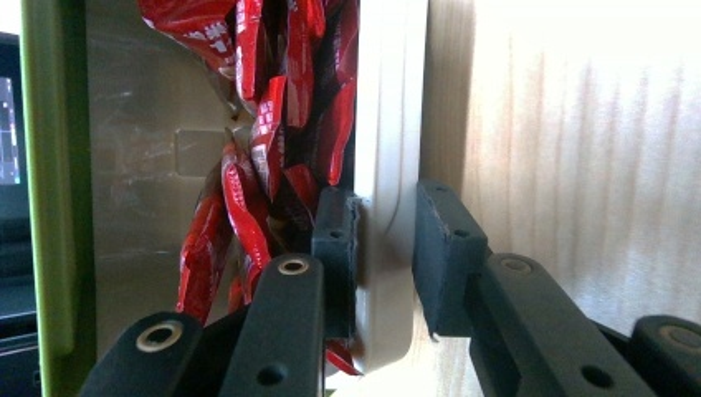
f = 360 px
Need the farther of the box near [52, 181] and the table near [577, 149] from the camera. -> the table
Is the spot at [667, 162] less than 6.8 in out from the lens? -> yes
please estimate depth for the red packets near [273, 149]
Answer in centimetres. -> 9.8 cm
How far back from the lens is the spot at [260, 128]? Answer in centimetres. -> 9.8 cm
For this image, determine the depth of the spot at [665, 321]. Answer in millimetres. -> 60 mm
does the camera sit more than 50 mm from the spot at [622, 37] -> yes
